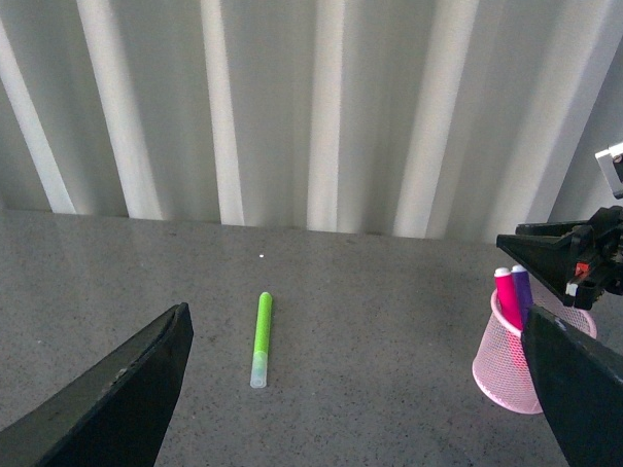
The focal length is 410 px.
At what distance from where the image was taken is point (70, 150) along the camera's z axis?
0.648 metres

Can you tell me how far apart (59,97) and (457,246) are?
648mm

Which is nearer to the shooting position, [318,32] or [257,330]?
[257,330]

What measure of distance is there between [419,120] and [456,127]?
0.052 m

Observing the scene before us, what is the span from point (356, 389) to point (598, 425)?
1.172 ft

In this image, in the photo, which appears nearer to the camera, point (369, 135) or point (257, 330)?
point (257, 330)

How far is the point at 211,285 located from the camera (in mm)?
548

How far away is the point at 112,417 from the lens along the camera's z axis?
0.068 meters

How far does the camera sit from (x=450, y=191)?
63.4 centimetres

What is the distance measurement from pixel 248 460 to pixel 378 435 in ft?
0.384

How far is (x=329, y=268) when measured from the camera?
58.7 centimetres

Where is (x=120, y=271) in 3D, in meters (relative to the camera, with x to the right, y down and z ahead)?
(-0.263, 0.052, 0.568)

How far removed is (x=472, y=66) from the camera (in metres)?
0.524

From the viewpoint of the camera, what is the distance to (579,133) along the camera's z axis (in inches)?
22.18

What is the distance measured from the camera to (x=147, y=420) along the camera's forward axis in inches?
3.15

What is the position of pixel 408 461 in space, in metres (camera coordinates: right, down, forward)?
(0.084, 0.197, 0.350)

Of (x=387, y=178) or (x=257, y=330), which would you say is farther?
(x=387, y=178)
